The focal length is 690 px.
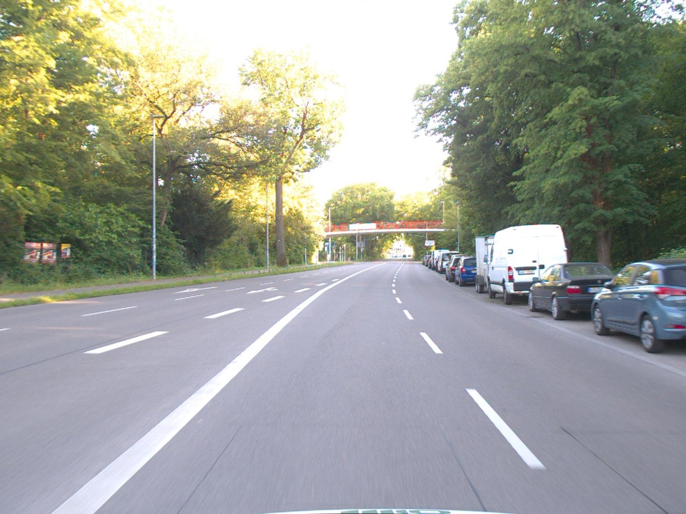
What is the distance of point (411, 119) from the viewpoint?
43.7 m

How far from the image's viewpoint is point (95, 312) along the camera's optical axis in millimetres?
17703

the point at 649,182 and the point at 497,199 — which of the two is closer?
the point at 649,182

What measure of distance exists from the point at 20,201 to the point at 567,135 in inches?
785

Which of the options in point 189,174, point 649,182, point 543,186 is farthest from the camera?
point 189,174

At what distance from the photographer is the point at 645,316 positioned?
11.7 m

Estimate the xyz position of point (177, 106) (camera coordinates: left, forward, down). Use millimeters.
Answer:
(9705, 40700, -8407)

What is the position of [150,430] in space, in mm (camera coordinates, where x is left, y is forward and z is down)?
(1668, 6037, 1429)

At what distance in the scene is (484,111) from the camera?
40800 millimetres

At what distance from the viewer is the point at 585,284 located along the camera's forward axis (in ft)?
53.5

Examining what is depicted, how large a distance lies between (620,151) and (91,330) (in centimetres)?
2226

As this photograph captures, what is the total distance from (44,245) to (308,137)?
3468 cm

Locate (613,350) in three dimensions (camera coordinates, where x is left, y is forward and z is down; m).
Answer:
(-4.62, 11.73, 1.52)

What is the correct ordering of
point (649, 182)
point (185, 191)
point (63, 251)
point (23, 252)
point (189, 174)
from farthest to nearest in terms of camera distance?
point (185, 191) → point (189, 174) → point (649, 182) → point (63, 251) → point (23, 252)

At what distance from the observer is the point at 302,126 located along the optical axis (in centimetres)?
6108

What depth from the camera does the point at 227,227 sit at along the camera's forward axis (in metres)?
51.2

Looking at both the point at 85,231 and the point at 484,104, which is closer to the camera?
the point at 85,231

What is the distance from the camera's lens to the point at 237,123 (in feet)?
134

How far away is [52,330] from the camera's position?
44.2 feet

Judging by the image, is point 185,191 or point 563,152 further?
point 185,191

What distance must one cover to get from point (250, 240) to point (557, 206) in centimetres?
4640

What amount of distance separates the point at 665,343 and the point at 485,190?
29655 mm

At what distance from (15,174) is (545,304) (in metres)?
21.5
